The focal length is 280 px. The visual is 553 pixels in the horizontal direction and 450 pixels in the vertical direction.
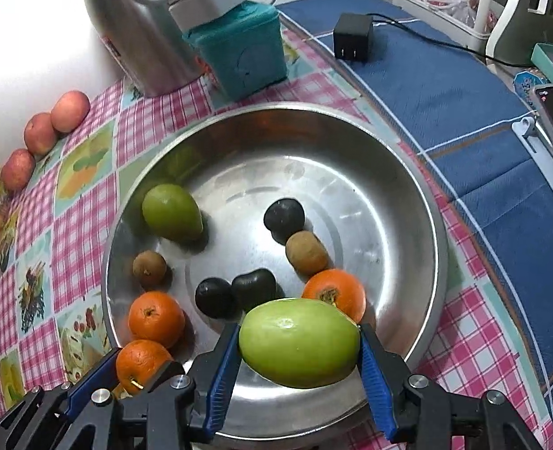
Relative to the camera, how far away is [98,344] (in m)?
0.191

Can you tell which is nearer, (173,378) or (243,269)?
(173,378)

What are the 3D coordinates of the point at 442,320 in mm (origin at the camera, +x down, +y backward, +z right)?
(58, -142, 105)

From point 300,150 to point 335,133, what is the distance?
32mm

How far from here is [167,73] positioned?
284mm

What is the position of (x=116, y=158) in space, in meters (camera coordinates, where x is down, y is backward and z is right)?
(-0.083, -0.276, -0.188)

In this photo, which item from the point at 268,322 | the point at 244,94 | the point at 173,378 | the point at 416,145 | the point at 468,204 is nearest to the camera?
the point at 173,378

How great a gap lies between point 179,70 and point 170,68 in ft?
0.041

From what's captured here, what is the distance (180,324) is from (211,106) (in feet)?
0.719

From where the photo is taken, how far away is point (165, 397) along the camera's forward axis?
0.065m

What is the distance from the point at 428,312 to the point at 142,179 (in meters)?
0.221

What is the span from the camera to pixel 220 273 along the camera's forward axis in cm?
19.1

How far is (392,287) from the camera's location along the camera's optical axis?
0.155 meters

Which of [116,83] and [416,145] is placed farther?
[116,83]

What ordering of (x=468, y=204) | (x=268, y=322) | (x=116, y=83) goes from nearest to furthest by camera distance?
(x=268, y=322) → (x=468, y=204) → (x=116, y=83)

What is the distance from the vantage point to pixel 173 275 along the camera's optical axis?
198 millimetres

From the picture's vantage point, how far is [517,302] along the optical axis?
13.2 cm

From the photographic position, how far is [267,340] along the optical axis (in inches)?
3.81

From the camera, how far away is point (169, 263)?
7.99 inches

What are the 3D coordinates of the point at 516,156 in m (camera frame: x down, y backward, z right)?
(-0.074, -0.176, 0.220)

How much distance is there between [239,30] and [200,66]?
0.423 feet

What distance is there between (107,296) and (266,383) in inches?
5.09

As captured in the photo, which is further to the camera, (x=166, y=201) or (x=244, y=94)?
(x=244, y=94)
